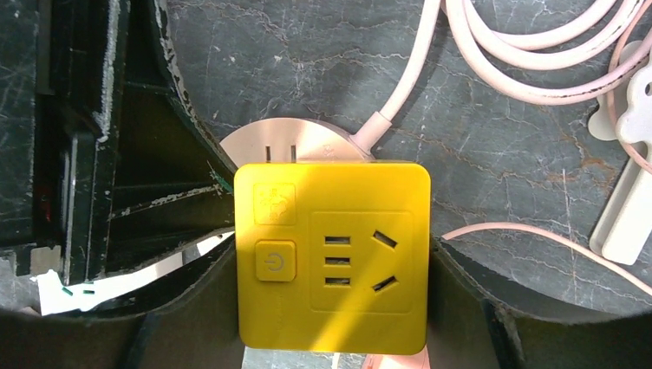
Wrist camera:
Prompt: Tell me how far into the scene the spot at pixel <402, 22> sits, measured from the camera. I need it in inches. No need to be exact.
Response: 7 inches

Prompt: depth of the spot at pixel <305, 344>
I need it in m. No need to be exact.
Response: 0.12 meters

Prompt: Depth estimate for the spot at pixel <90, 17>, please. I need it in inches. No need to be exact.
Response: 4 inches

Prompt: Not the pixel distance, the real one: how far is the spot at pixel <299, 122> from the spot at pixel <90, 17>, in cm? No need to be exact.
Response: 9 centimeters

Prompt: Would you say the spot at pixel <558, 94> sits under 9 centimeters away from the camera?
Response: no

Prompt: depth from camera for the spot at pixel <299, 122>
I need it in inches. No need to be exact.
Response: 7 inches

